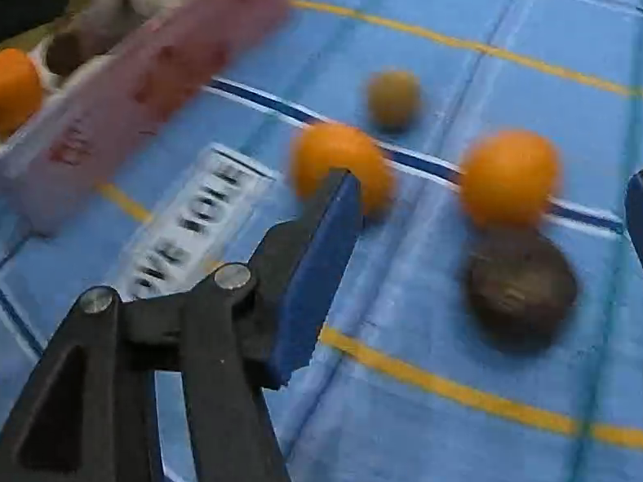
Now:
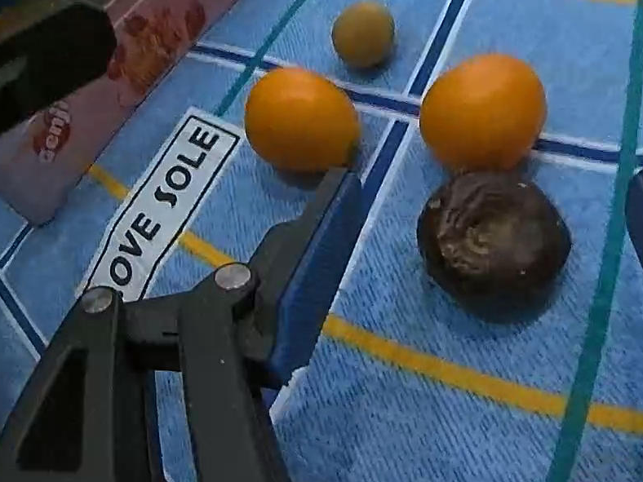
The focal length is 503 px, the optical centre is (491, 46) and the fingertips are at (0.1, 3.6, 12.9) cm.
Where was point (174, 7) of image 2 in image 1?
[202, 43]
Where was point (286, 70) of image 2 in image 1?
[324, 123]
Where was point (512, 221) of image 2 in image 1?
[525, 265]
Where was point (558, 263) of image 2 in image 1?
[566, 305]
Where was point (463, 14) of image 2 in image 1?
[475, 86]
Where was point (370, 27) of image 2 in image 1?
[400, 92]
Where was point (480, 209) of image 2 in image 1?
[496, 255]
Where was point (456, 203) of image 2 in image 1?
[475, 249]
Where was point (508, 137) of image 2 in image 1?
[523, 196]
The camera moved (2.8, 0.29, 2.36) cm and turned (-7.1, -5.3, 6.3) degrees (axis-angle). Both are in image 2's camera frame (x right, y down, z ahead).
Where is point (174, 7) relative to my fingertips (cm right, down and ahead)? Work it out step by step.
In image 1: (202, 43)
Lens distortion: too large to triangulate
Estimated depth ≈ 20.2 cm
Right of the camera ≈ -14.9 cm
Down from the camera ≈ -1.8 cm
Offset = (right, down, depth) - fingertips = (-14.9, -1.8, 20.2) - (0.1, 3.6, 12.9) = (-15.0, -5.4, 7.3) cm
Between the fingers? no
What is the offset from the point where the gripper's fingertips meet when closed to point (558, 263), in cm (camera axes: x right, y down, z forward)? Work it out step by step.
In image 1: (566, 305)
Lens distortion: too large to triangulate
Estimated depth ≈ 11.8 cm
Right of the camera ≈ 1.7 cm
Down from the camera ≈ 5.5 cm
Offset = (right, down, depth) - fingertips = (1.7, 5.5, 11.8) - (0.1, 3.6, 12.9) = (1.6, 1.9, -1.1) cm
Between the fingers? maybe
